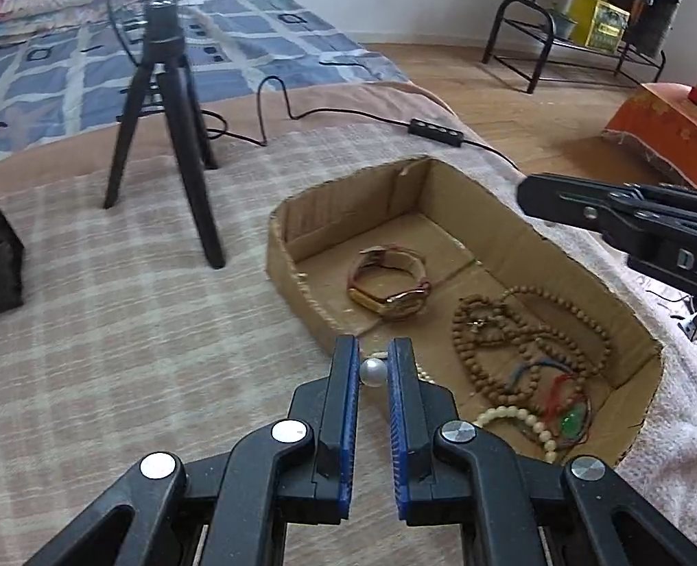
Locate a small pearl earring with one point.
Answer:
[374, 372]

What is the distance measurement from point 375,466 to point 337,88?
1.605 feet

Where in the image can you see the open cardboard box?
(293, 248)

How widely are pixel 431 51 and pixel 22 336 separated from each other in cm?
194.8

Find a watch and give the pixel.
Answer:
[391,289]

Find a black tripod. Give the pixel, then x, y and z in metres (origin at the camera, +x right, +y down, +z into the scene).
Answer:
(183, 128), at (-0.119, -0.107, 0.271)

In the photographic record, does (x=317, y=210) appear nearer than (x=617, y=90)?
Yes

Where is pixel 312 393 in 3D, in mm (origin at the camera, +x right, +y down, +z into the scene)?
(-9, 26, 98)

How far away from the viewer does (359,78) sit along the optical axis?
0.621 metres

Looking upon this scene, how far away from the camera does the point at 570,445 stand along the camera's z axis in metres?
0.247

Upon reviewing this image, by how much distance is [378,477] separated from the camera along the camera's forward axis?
0.760 feet

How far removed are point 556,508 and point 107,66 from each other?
80.1 cm

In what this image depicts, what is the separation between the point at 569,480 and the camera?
6.5cm

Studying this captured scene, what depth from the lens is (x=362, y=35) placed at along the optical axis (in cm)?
162.2

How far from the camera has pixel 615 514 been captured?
55mm

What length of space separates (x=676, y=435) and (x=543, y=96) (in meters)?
1.746

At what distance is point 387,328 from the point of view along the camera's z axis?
0.297 metres

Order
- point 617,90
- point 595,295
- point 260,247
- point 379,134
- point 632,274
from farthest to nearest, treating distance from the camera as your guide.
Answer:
point 617,90, point 379,134, point 632,274, point 260,247, point 595,295

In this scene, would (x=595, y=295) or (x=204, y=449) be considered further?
(x=595, y=295)

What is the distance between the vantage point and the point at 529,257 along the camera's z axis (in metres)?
0.313

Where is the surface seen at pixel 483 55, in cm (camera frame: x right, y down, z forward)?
(64.2, -107.4, 172.7)
